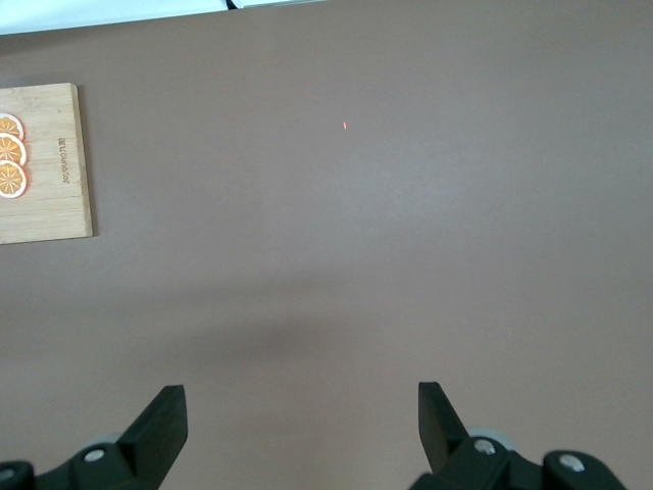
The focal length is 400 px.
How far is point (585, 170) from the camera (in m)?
0.60
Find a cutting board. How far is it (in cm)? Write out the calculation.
Location: (44, 189)
Edges: (33, 86), (46, 239)
Span in pixels = √((46 - 33)² + (239 - 86)²) = 154 px
Real span ≈ 23.6 cm
Depth = focal length × real span / span in pixels = 400 × 23.6 / 154 = 61.3 cm
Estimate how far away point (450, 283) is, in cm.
61.4
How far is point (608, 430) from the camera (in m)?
0.62
